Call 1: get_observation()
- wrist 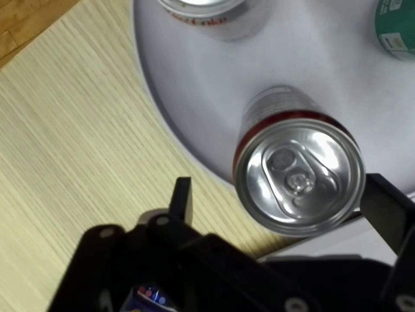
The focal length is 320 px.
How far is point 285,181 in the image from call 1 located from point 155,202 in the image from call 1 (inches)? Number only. 6.0
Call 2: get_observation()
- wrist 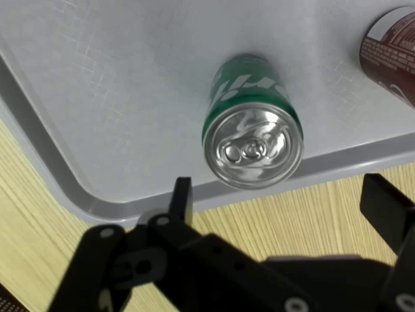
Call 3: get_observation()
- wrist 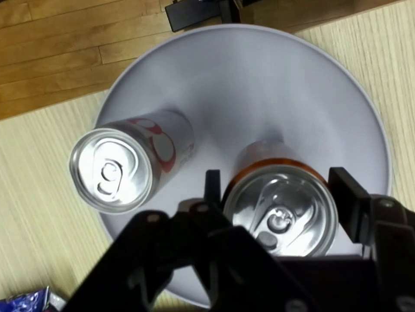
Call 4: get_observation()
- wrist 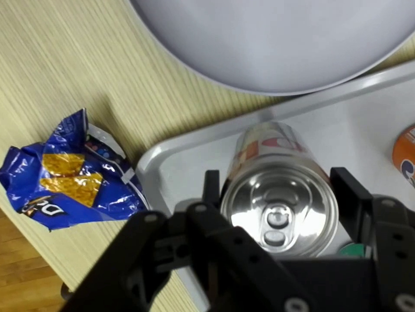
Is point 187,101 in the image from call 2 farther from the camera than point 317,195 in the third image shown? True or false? true
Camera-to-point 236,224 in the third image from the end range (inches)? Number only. 13.1
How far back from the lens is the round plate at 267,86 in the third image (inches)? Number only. 10.4
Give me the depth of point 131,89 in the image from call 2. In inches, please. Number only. 10.4
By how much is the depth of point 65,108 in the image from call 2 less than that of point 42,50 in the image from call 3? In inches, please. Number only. 31.0
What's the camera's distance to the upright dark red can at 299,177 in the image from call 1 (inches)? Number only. 5.2
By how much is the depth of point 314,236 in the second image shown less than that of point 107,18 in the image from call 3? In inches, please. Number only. 26.1
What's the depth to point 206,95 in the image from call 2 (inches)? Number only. 10.4
